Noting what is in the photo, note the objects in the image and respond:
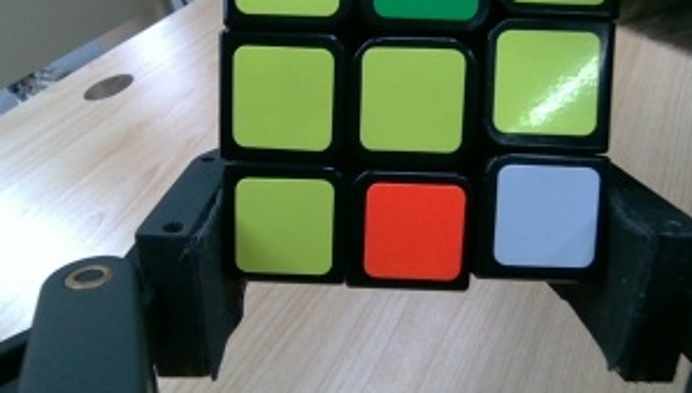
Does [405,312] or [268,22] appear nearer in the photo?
[268,22]

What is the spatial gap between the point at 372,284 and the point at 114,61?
525mm

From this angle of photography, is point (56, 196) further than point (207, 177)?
Yes

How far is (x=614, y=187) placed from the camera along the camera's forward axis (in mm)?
87

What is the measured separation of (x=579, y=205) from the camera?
0.082 m

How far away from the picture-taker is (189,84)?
441 millimetres

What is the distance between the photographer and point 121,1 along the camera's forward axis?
1.650 metres

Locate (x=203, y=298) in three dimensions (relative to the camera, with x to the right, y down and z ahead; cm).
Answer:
(-2.1, 1.5, 7.6)

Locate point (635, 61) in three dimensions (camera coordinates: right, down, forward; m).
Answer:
(0.194, -0.090, 0.333)

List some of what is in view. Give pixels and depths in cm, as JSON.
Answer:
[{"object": "cube", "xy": [414, 87], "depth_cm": 8.0}]

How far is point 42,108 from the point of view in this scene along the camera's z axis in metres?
0.466

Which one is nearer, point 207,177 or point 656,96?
point 207,177

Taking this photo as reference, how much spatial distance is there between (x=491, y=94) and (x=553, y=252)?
28 mm

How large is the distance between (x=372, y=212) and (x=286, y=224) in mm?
14

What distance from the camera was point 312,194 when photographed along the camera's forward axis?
0.083m

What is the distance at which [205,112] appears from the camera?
39.4cm

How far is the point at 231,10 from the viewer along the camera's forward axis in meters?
0.078

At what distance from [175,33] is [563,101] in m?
0.549
